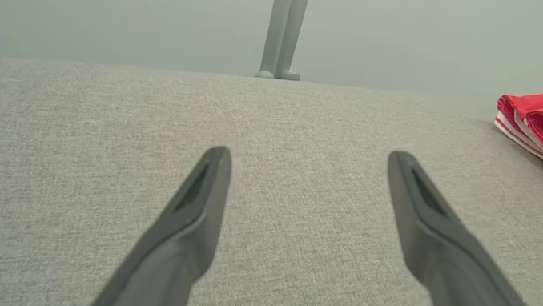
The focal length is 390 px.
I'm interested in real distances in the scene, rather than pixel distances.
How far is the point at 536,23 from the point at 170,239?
1015 millimetres

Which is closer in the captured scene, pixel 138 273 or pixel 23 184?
pixel 138 273

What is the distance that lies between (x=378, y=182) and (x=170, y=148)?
0.147m

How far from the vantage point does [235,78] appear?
402 mm

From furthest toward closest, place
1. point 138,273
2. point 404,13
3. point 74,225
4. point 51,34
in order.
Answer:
point 404,13
point 51,34
point 74,225
point 138,273

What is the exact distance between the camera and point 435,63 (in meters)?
0.818

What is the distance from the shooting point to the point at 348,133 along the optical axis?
331mm

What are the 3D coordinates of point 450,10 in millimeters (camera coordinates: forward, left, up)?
(748, -358, 286)

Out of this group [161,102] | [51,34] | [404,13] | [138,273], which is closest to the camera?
[138,273]

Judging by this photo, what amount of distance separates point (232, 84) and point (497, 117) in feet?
0.949

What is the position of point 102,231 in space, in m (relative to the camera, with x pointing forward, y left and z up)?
(0.199, 0.084, -0.039)

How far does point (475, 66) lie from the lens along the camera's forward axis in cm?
85.2

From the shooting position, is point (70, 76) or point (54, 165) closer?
point (54, 165)

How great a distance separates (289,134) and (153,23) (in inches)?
16.47

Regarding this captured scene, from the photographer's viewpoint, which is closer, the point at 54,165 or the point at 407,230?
the point at 407,230

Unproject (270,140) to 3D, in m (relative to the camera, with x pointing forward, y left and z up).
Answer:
(0.294, 0.000, 0.010)

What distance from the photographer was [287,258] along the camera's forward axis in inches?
8.16

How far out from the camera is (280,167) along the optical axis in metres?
0.269

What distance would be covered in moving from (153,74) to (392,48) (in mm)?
555

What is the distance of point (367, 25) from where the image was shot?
0.725m

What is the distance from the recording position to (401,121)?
37.9cm

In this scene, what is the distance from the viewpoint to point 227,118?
12.18 inches

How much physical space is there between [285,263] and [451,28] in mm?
747
